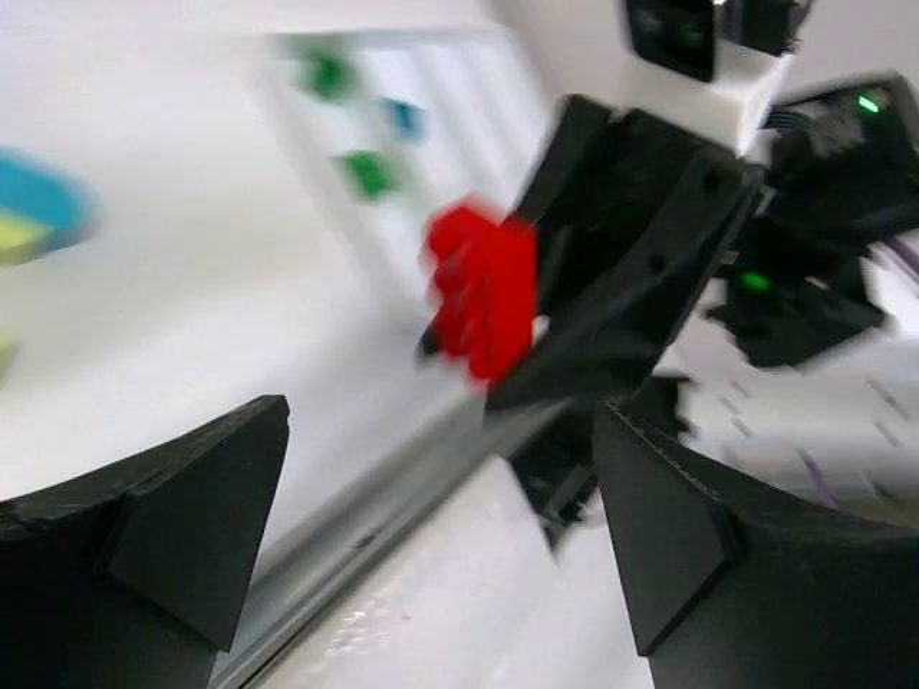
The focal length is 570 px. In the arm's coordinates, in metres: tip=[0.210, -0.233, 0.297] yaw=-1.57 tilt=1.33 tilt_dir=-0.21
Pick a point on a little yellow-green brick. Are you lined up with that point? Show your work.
Little yellow-green brick: at (23, 237)
Where the gripper would land if lowered straight down: (155, 496)
Error right in the picture ~ -0.102 m
Error up in the picture ~ 0.130 m
Picture right, in the arm's axes = (cos(yaw), sin(yaw)) = (cos(-1.57), sin(-1.57)) = (0.001, -1.000)
Picture up, in the arm's axes = (-sin(yaw), cos(yaw)) = (1.000, 0.001)
Move = error right * picture right + error up * picture up = -0.102 * (0.001, -1.000) + 0.130 * (1.000, 0.001) = (0.130, 0.102) m
Goal = tip + move = (0.210, -0.233) + (0.130, 0.102) = (0.340, -0.131) m
Length of the move = sqrt(0.130**2 + 0.102**2) = 0.165 m
Lined up (within 0.02 m)? 0.165 >= 0.02, so no
